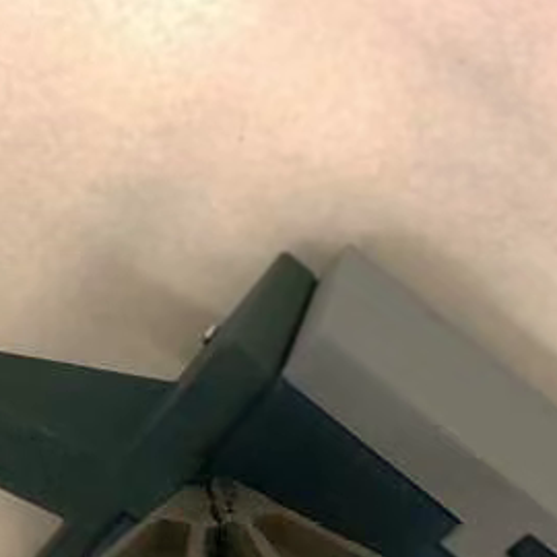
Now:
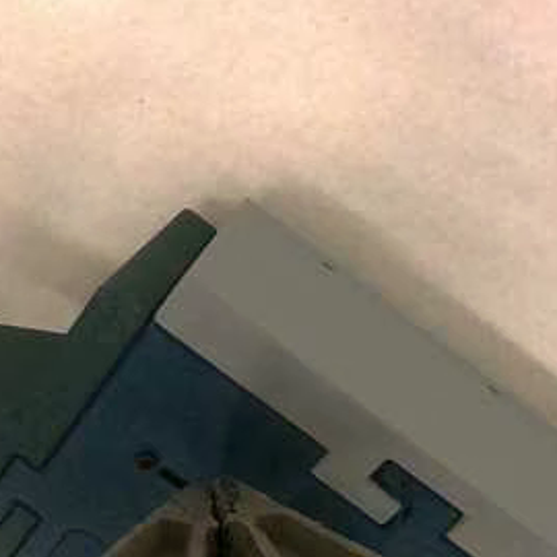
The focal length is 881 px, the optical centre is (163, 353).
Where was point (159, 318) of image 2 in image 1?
[286, 371]
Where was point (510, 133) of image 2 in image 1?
out of view
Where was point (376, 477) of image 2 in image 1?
[513, 553]
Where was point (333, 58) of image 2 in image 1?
[446, 102]
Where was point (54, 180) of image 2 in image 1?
[145, 216]
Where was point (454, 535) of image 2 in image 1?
out of view
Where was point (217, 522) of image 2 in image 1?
on the gripper
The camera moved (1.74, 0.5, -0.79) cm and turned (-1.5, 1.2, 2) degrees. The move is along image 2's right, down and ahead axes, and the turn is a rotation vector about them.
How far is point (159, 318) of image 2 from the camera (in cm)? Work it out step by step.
Match in image 1: (286, 371)
Lens distortion: small
Without the rotation = (286, 371) rotated by (1.5, -1.2, -2) degrees = (267, 344)
Disparity in x = 267 − 159 = 108 px
Pixels from centre = 267 − 163 = 104 px
Depth = (focal length × move right − pixels from centre × move ahead) / disparity = (881 × 1.74 − 104 × (-0.79)) / 108 = (1532.94 − (-82.16)) / 108 = 1615.1 / 108 = 15.0 cm
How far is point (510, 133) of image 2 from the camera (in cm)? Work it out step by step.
Match in image 1: out of view, so can't triangulate
Estimated depth ≈ 19.7 cm
